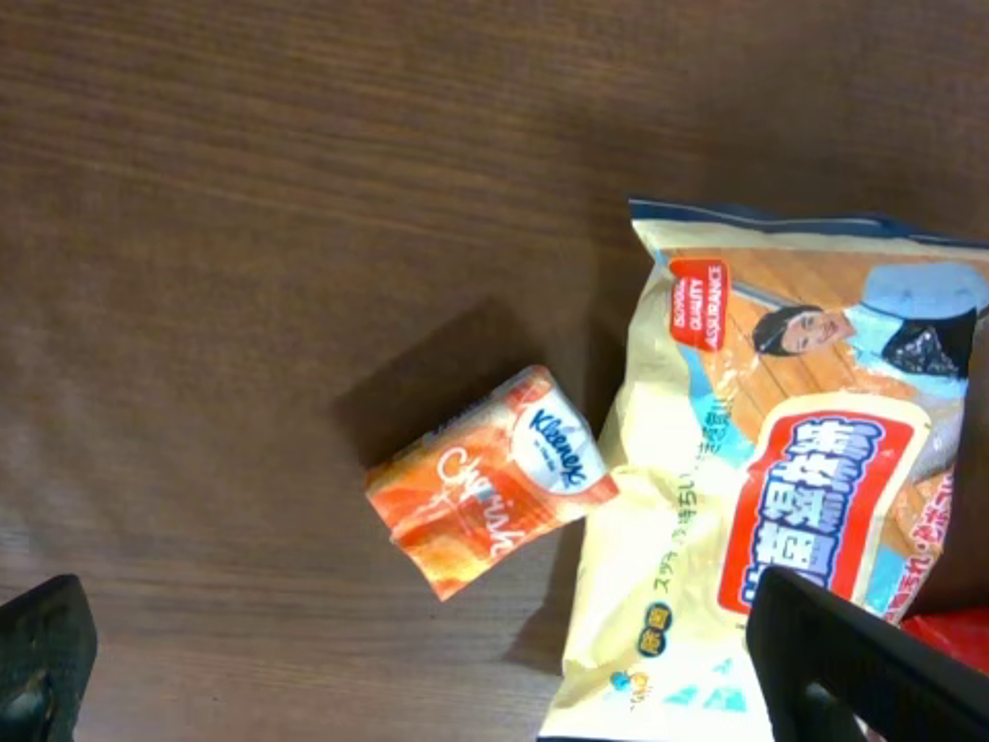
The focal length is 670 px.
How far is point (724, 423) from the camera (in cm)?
22.0
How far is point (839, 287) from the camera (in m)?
0.19
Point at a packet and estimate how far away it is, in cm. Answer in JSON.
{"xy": [779, 440], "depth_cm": 22.2}
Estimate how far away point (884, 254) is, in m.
0.19
